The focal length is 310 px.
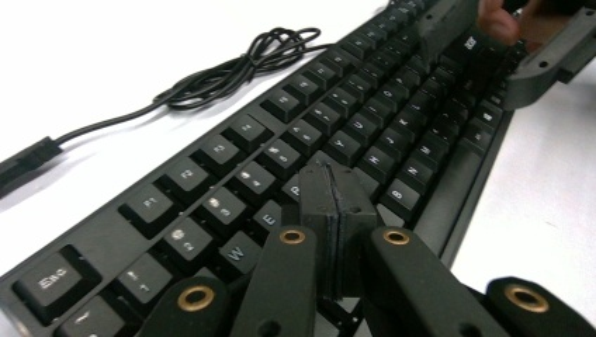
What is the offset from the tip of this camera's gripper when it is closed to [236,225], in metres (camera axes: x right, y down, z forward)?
(-0.035, 0.016, 0.012)

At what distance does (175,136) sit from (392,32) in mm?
182

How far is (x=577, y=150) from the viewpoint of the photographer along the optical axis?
0.743ft

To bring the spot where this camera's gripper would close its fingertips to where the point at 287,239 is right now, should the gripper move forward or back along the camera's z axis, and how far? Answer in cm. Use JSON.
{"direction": "back", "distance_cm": 4.4}

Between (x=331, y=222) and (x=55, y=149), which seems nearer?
(x=331, y=222)

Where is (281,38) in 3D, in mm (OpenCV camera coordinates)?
(-12, -99, 231)

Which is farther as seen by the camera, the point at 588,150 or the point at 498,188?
the point at 588,150

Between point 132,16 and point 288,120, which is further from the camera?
point 132,16

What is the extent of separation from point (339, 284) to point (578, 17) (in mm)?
158

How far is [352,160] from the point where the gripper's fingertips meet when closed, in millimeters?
49

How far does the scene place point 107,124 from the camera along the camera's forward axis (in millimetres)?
152

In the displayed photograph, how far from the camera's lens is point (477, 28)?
0.908ft

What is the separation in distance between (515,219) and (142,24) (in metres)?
0.28

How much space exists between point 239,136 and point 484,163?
0.466 ft

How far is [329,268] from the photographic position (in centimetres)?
7.8

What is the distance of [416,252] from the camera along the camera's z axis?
6.4cm

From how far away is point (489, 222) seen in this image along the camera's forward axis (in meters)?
0.17

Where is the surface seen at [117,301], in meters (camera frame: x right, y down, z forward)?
(-0.062, 0.045, 0.103)

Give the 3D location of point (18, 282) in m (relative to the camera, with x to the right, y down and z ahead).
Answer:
(-0.092, 0.038, 0.100)

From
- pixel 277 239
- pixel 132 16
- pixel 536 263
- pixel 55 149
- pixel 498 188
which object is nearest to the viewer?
pixel 277 239

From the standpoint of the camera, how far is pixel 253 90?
202 mm

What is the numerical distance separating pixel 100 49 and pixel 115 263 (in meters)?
0.16

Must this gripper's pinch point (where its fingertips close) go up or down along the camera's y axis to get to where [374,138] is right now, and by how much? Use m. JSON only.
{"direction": "up", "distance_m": 0.025}

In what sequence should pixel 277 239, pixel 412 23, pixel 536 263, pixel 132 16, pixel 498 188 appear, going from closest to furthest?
pixel 277 239 → pixel 536 263 → pixel 498 188 → pixel 132 16 → pixel 412 23

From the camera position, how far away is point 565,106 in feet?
0.85

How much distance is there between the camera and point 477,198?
16.3cm

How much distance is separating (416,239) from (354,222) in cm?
1.5
